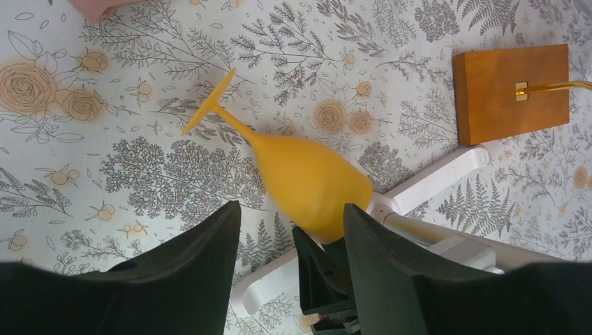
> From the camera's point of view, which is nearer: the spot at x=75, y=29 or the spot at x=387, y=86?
the spot at x=75, y=29
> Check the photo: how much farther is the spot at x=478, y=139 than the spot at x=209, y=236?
approximately 302 millimeters
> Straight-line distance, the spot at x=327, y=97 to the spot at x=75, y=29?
approximately 242 millimeters
